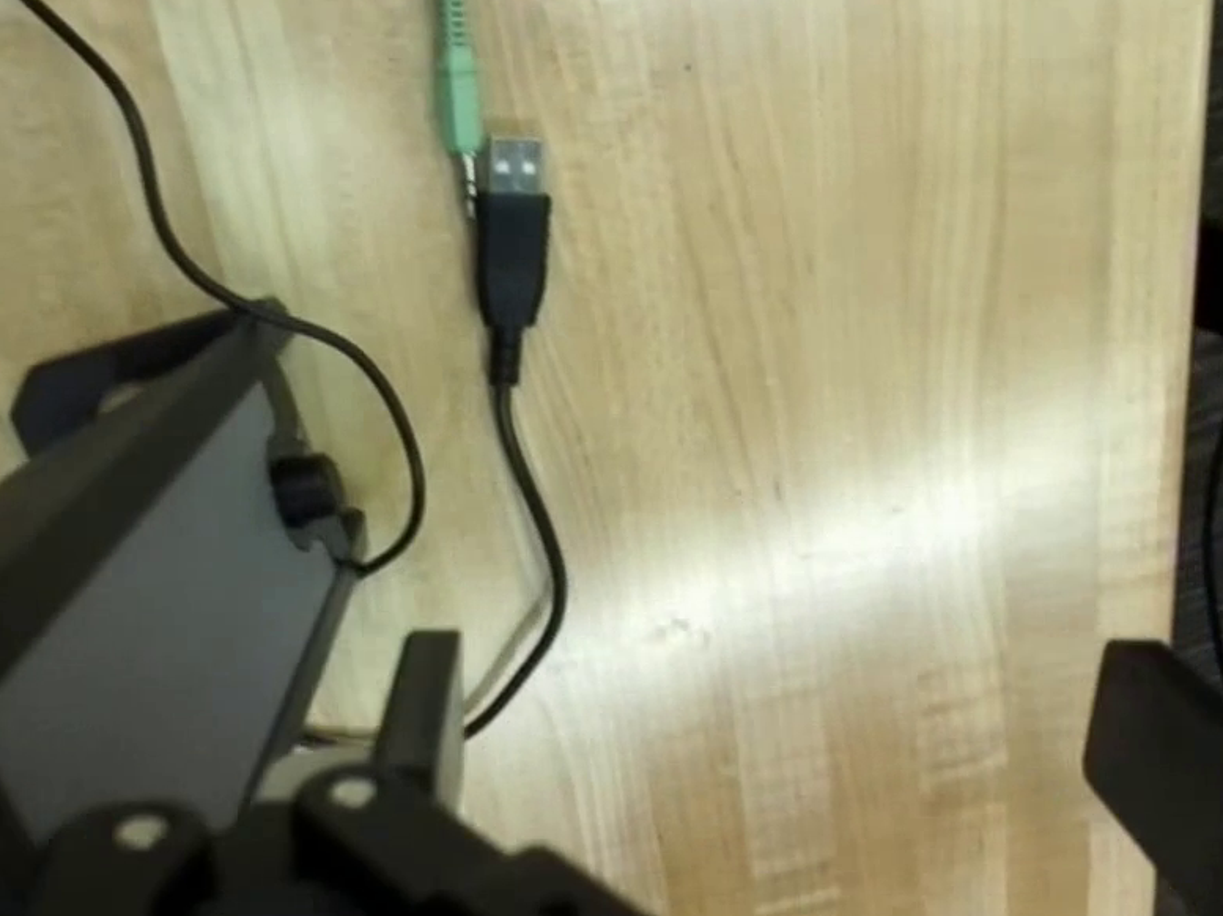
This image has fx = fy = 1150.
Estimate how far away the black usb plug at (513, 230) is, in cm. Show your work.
True span ≈ 5.6 cm
Edge pixels: (513, 137), (513, 386)
Span in pixels = 386 − 137 = 249 px
Depth = focal length × true span ÷ span in pixels = 1150 × 5.6 ÷ 249 = 25.9 cm
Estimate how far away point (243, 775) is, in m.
0.182
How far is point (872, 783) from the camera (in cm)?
34.0
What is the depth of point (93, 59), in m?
0.243
